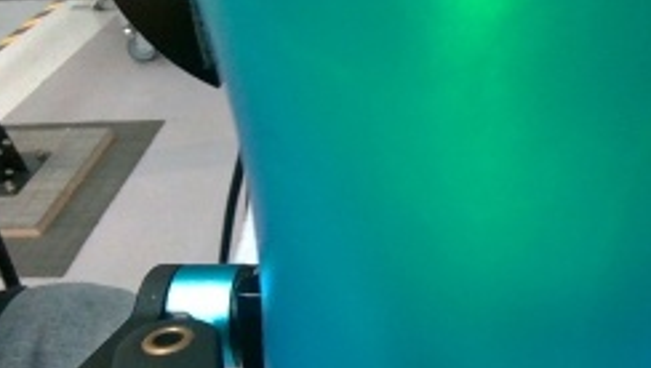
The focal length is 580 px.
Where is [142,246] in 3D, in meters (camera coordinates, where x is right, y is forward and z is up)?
(-0.463, 1.553, -0.163)

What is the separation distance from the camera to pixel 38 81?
8.111 ft

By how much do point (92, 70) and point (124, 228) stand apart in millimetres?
1119

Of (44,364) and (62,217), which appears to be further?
(62,217)

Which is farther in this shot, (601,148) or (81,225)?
(81,225)

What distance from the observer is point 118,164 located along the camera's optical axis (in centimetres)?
189.4

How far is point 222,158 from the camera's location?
6.012 ft

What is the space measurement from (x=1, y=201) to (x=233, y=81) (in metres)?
1.952

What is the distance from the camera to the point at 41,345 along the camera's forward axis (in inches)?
12.94

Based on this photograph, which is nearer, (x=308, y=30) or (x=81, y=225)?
(x=308, y=30)

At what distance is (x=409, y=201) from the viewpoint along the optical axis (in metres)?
0.047

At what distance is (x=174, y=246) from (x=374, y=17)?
1.550 m

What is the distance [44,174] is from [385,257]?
2.013 meters

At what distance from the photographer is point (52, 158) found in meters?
1.945

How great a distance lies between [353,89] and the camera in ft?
0.147

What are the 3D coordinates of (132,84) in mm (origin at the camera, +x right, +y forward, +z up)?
(-733, 2343, 383)

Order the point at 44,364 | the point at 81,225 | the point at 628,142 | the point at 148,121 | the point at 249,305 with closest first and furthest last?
the point at 628,142 < the point at 249,305 < the point at 44,364 < the point at 81,225 < the point at 148,121

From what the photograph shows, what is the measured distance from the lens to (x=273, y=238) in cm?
5.9

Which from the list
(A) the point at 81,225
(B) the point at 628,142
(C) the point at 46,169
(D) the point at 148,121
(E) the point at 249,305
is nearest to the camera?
(B) the point at 628,142

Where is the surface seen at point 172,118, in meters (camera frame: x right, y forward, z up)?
(-0.519, 2.083, 0.224)

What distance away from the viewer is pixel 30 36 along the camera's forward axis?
9.555 ft

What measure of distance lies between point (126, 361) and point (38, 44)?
3092 millimetres
